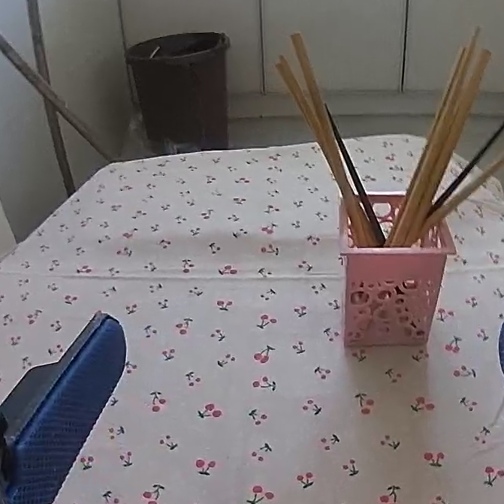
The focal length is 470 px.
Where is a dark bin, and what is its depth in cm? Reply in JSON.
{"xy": [182, 88], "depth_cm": 100.5}
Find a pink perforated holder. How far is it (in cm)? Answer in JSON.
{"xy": [394, 288], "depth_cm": 31.9}
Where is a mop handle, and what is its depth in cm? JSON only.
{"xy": [34, 16], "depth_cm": 58.9}
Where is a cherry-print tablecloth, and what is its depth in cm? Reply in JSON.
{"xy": [240, 422], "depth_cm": 29.4}
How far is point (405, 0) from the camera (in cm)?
119.2
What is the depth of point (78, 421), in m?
0.078
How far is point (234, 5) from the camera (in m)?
1.175
